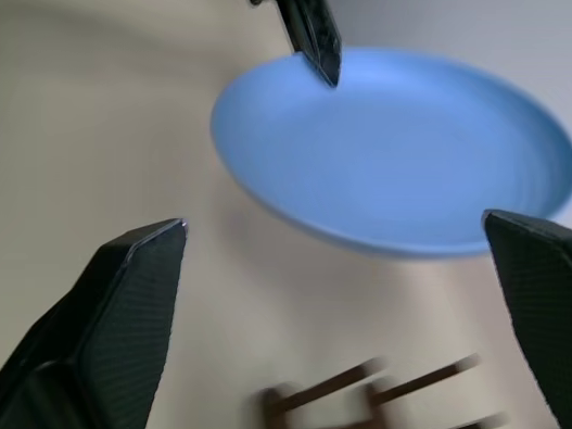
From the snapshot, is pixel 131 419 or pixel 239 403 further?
pixel 239 403

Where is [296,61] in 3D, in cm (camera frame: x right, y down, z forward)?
(0.7, -10.0, 27.6)

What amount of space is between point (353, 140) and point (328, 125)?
0.059 ft

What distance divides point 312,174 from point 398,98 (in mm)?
87

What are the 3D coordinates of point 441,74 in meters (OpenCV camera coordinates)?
(0.102, -0.092, 0.276)

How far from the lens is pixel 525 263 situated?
0.08m

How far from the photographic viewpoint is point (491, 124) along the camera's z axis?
0.25m

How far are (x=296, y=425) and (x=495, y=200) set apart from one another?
0.18 metres

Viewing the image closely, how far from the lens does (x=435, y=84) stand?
0.28 metres

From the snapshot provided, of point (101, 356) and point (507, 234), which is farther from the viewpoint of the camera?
point (507, 234)

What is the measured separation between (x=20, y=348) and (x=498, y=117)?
0.26 m

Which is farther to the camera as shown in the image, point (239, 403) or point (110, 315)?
point (239, 403)

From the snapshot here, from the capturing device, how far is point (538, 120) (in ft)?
0.78

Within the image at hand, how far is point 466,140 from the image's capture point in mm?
250

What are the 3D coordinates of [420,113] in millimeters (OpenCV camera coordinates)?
(86, -64, 269)

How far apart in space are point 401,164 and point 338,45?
94 mm

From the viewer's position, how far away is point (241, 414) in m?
0.26

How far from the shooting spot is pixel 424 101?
0.27 m

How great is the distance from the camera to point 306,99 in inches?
10.45

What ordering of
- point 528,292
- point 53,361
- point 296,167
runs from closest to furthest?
1. point 53,361
2. point 528,292
3. point 296,167

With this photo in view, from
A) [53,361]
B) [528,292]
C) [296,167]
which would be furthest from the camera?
[296,167]

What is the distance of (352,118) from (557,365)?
0.21m

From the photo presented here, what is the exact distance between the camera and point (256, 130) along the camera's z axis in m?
0.24
